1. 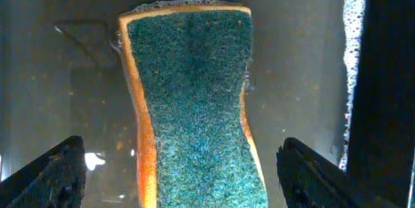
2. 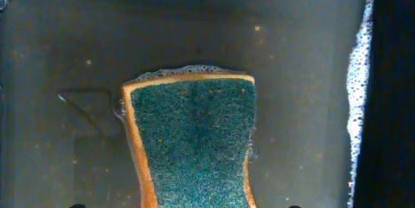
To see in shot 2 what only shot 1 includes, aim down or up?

down

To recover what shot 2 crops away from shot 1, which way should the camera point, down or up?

down

